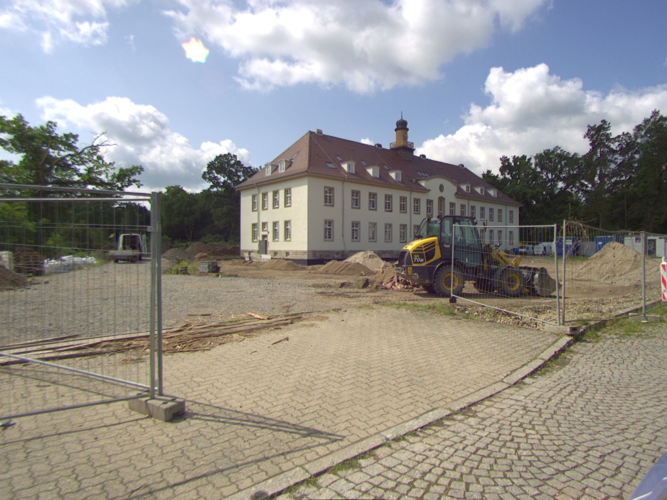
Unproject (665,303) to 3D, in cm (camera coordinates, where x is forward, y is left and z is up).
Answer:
(1096, -904, -139)

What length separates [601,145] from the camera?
71.5 m

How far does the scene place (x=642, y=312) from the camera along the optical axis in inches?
372

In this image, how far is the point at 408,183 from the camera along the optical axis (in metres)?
57.7

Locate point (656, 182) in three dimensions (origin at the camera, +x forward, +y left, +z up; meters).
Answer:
(63.46, -51.02, 10.22)

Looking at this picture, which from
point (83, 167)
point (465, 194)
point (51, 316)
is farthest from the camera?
point (465, 194)

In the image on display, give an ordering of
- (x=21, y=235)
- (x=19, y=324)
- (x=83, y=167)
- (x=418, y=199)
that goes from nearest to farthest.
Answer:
1. (x=19, y=324)
2. (x=21, y=235)
3. (x=83, y=167)
4. (x=418, y=199)

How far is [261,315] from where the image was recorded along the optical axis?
8.71 metres

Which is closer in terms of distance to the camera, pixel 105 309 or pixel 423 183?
pixel 105 309

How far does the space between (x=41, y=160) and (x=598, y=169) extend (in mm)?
86597

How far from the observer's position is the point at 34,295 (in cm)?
1261

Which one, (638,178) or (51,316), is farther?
(638,178)

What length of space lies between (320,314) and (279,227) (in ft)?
138

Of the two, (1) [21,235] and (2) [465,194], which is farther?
(2) [465,194]

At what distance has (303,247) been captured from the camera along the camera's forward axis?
4680cm

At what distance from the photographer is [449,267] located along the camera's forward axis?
12.7 m

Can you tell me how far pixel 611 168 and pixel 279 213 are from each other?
5913cm

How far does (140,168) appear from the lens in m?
54.9

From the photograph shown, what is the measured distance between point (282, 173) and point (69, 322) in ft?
142

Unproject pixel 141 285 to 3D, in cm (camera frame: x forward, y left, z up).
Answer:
(1563, 712, -125)

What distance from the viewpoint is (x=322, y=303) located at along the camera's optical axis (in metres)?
10.4

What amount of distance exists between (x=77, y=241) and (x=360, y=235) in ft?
144

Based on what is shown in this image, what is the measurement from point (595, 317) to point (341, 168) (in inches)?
1735
